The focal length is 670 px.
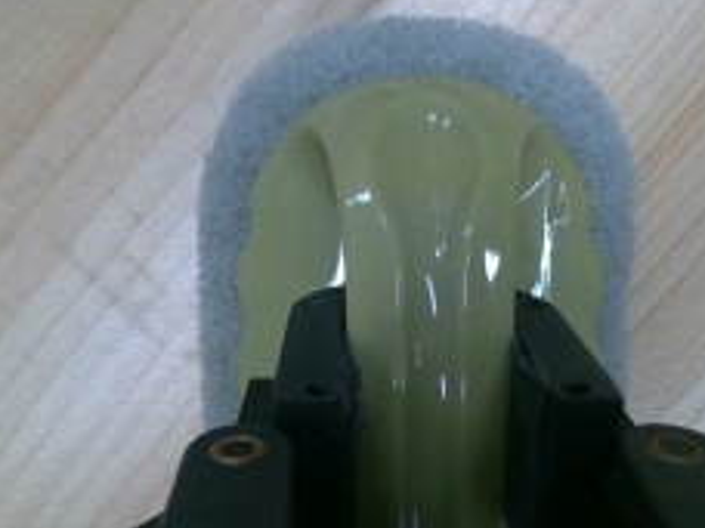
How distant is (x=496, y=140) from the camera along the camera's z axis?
0.285 feet

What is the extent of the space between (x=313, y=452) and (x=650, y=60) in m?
0.114

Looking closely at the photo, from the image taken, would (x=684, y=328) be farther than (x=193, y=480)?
Yes

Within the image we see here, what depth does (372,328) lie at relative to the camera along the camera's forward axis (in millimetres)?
85

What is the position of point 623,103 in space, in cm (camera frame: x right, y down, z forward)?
(5.6, -3.3, 14.2)

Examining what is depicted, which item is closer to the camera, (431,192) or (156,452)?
(431,192)

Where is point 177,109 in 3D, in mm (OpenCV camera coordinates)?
(-38, -33, 147)

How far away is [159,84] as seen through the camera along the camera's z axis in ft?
0.482

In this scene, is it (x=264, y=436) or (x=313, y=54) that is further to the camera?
(x=313, y=54)

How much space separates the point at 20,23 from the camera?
0.486 ft

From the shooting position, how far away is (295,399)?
0.074 meters

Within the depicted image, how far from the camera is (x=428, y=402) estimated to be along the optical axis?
0.084 m

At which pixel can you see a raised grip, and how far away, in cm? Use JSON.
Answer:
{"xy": [431, 291], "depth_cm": 8.4}

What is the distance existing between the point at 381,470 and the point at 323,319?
2.2cm

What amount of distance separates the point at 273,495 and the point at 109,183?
0.103 meters

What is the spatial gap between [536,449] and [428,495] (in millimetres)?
16

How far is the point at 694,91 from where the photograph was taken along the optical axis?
0.141m

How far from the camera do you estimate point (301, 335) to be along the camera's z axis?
0.088 m
